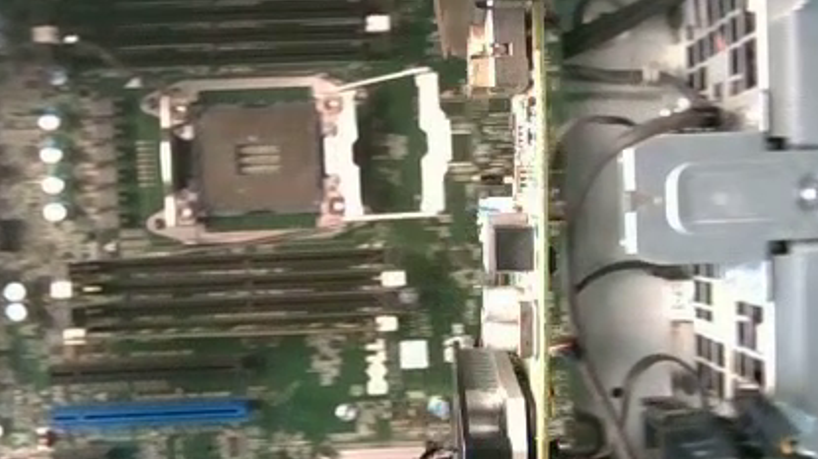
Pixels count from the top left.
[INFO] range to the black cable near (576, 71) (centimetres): 38.1
